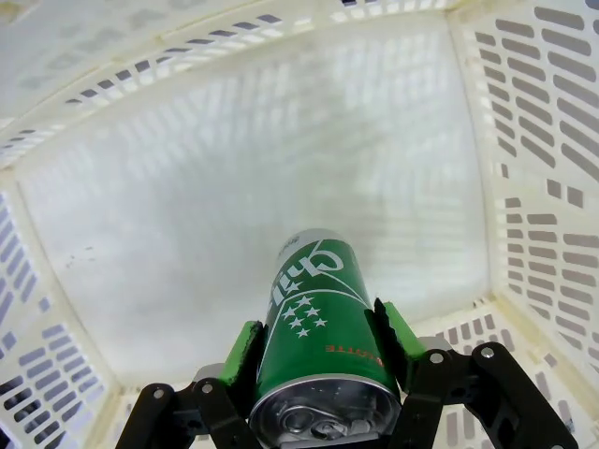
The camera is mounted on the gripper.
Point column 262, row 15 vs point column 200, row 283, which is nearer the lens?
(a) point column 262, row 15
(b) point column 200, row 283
a
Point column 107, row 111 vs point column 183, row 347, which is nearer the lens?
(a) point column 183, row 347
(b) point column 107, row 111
b
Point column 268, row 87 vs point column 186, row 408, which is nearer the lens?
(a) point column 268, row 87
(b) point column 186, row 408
b
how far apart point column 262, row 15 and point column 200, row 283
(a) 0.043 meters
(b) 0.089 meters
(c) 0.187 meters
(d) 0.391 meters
c
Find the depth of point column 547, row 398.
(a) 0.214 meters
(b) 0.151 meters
b
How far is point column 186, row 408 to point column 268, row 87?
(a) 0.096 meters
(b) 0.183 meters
b
